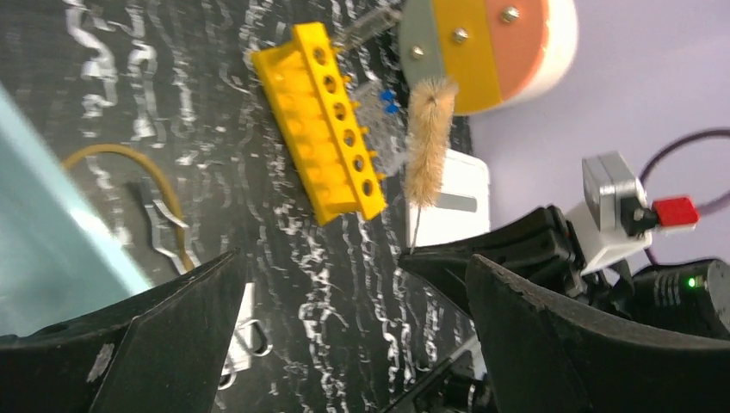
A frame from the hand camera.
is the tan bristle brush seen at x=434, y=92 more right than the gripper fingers Yes.
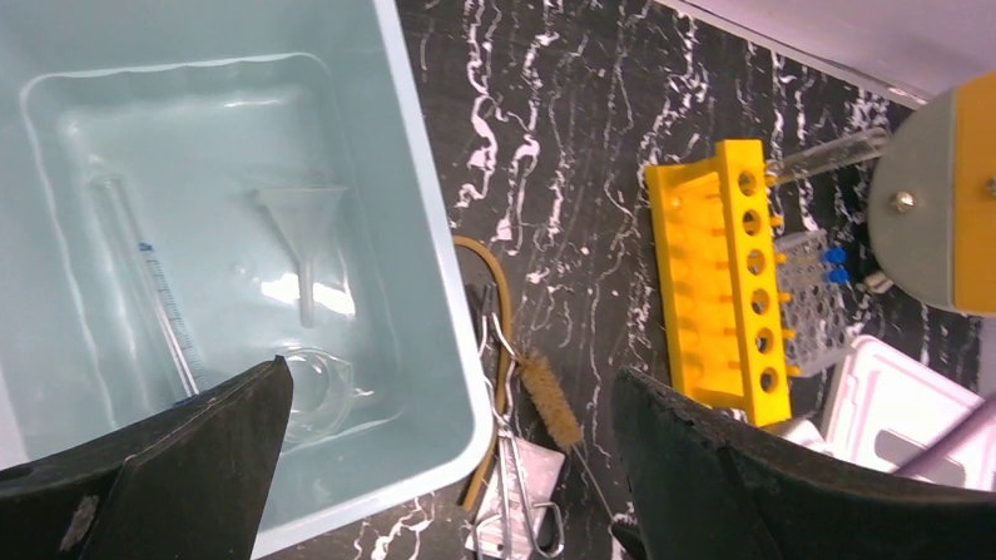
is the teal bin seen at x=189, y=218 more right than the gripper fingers No.
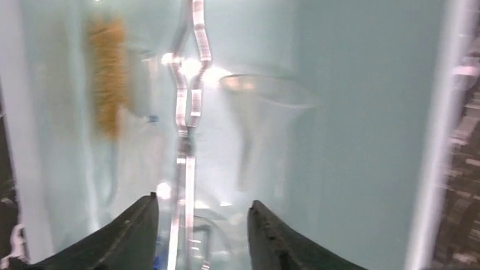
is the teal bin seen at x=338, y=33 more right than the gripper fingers Yes.
